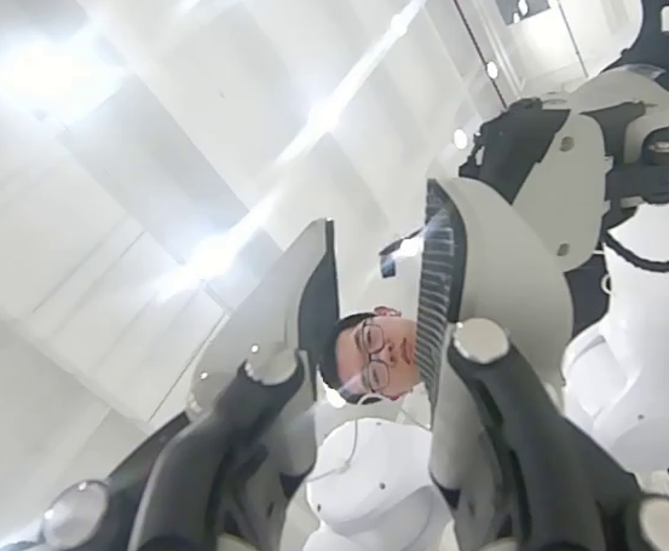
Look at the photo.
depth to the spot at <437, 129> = 7.49 meters
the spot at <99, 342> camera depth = 5.90 meters
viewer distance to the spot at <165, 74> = 5.55 meters
